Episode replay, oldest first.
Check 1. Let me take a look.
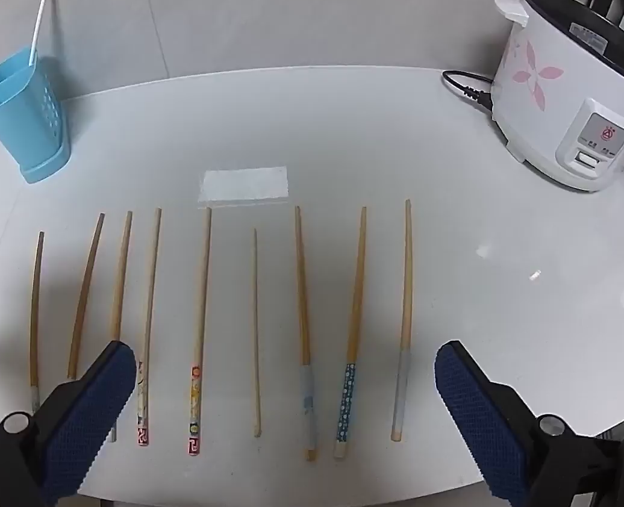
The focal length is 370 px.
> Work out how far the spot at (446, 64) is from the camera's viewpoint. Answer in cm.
50.2 cm
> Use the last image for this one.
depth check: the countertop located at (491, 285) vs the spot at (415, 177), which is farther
The spot at (415, 177)
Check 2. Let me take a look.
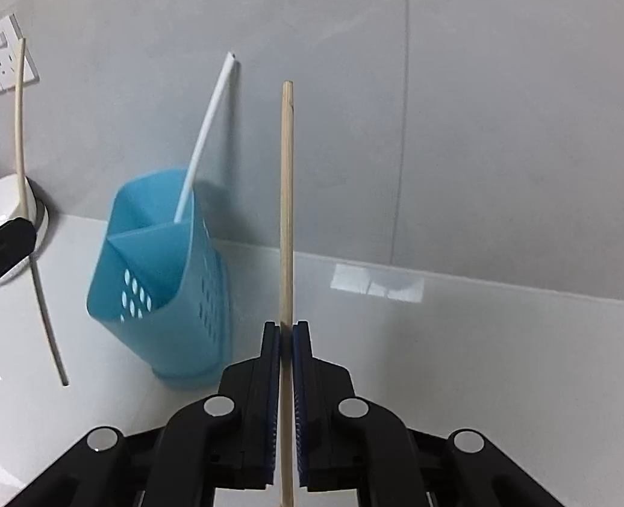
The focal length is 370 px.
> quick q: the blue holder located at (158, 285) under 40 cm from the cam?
Yes
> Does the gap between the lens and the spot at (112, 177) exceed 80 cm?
No
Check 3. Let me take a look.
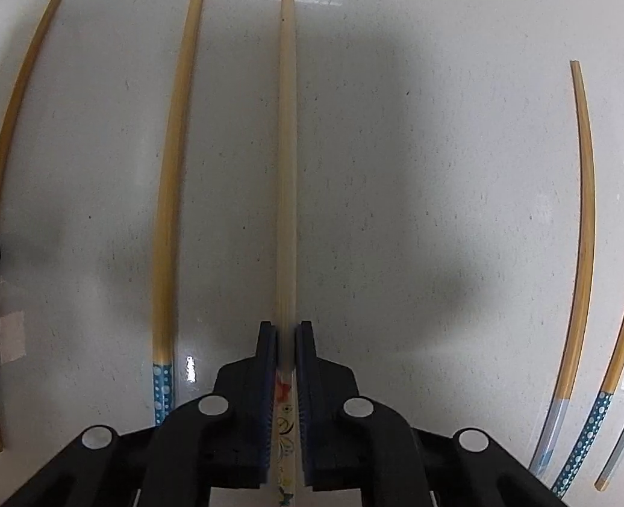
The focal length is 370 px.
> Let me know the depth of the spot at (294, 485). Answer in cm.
12.1 cm
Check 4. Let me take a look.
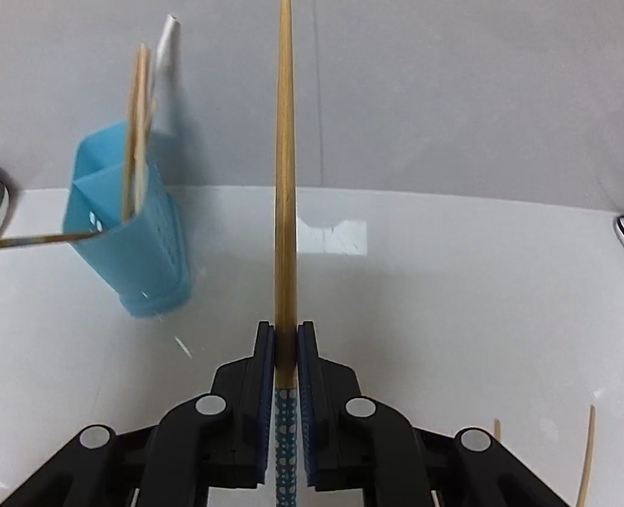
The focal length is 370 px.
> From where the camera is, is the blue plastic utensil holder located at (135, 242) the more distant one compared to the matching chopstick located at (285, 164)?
Yes
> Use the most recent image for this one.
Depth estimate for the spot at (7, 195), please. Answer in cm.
44.3 cm
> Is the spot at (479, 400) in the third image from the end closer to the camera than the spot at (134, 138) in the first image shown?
Yes
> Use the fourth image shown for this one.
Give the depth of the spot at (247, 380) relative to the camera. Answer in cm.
8.9 cm
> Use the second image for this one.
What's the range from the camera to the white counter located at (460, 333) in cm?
33.1 cm
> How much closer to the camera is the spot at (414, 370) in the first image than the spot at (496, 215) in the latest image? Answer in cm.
11.4 cm
